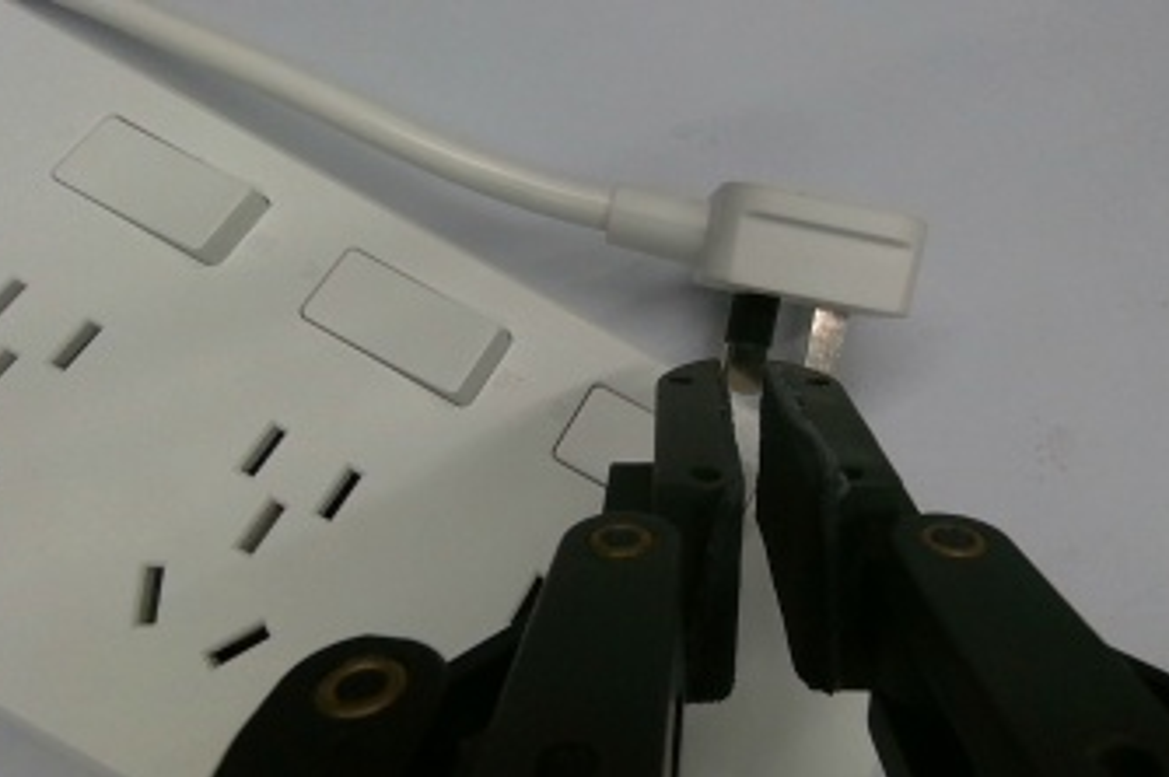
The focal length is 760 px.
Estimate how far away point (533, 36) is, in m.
0.16
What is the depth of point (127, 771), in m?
0.10
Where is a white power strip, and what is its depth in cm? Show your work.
Location: (239, 491)
Edge pixels: (24, 720), (326, 179)
Span in the image = √((326 − 24)² + (720 − 179)²) = 620 px
Physical span ≈ 8.5 cm
Distance from the camera = focal length × physical span ÷ span in the image = 760 × 8.5 ÷ 620 = 10.4 cm
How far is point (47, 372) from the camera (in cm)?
10.8
